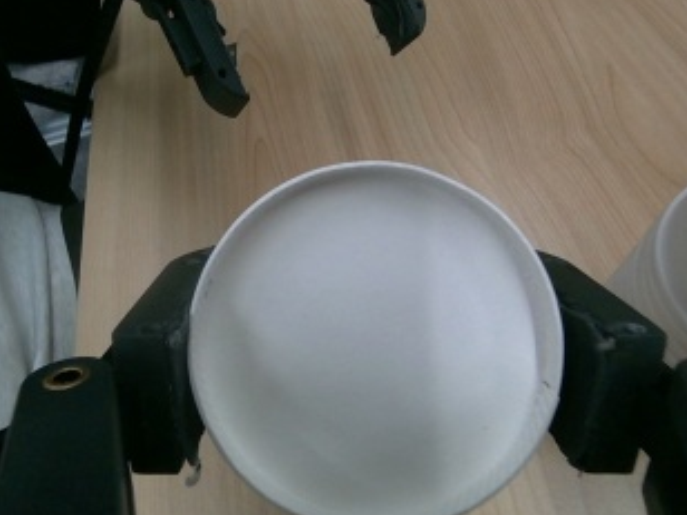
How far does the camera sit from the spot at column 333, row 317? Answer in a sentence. From the viewpoint of this photo, the spot at column 333, row 317 is 3.1 in away.
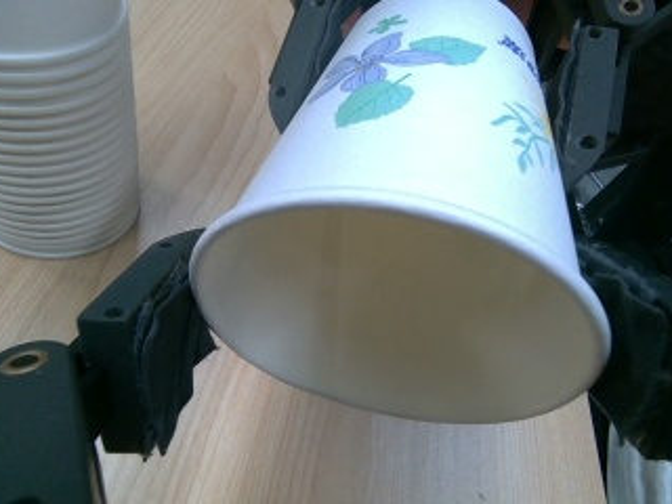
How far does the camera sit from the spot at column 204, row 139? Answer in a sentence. From the viewpoint of this photo, the spot at column 204, row 139 is 10.8 in away.
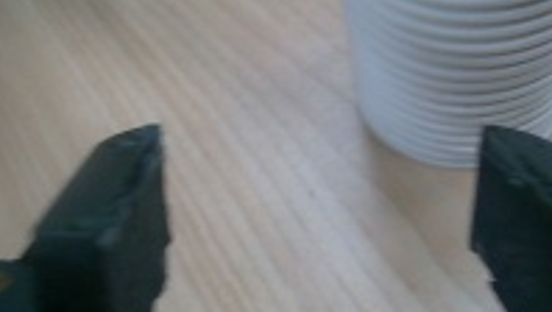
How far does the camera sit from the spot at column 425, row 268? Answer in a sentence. From the viewpoint of this photo, the spot at column 425, row 268 is 7.2 in away.
